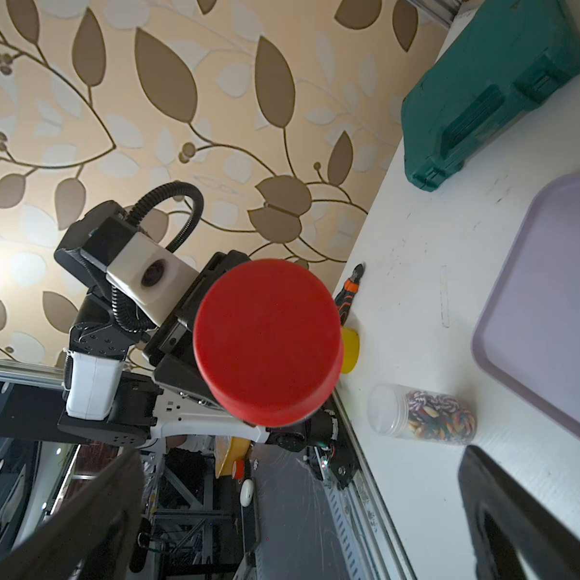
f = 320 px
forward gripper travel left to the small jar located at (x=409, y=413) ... 19.5 centimetres
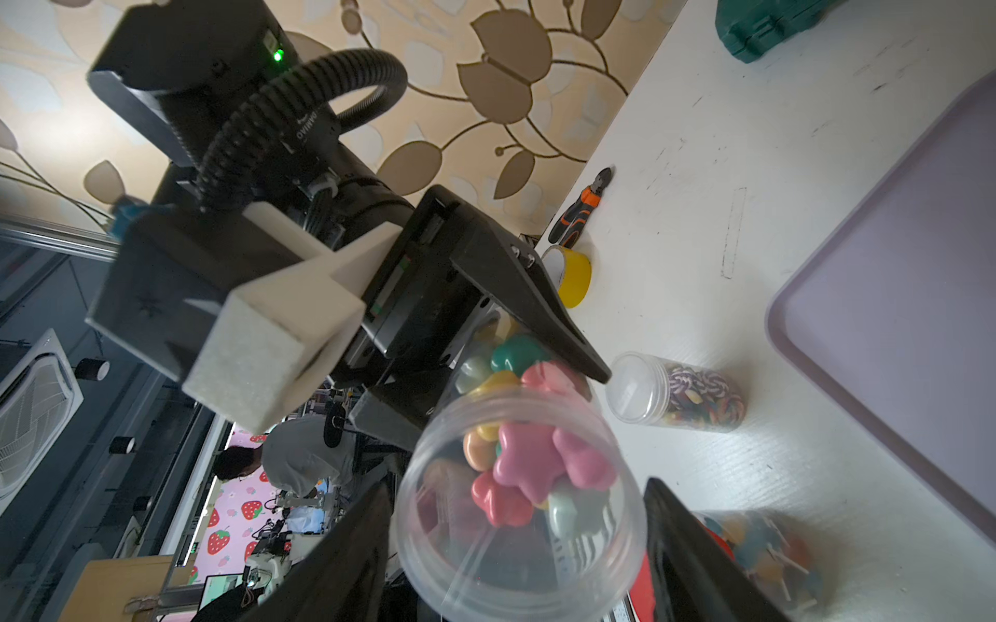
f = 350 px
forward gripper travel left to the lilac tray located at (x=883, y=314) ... 15.3 centimetres
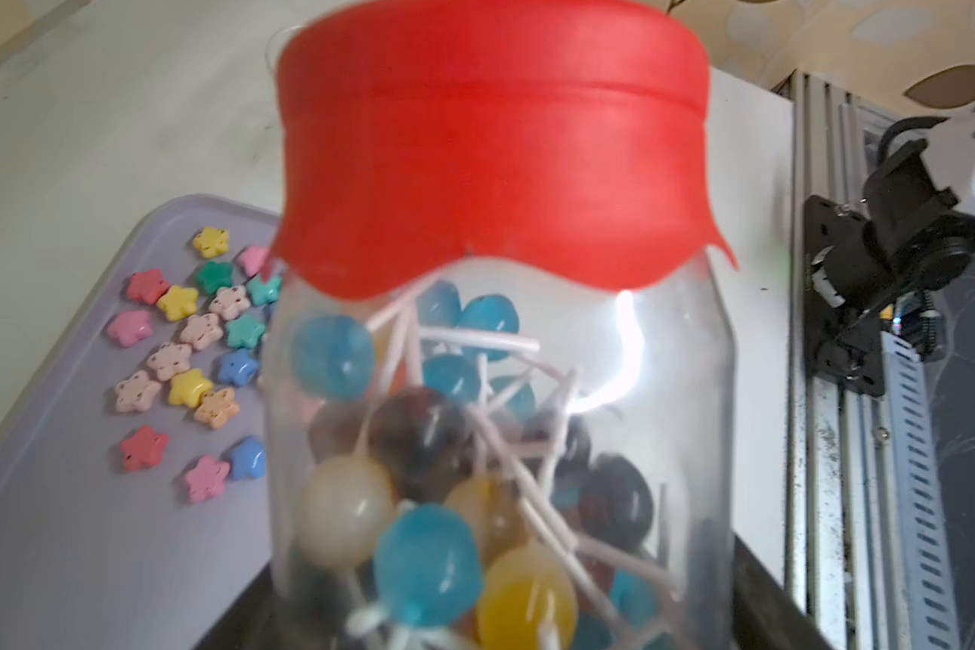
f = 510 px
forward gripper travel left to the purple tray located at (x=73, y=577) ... 10.7 centimetres
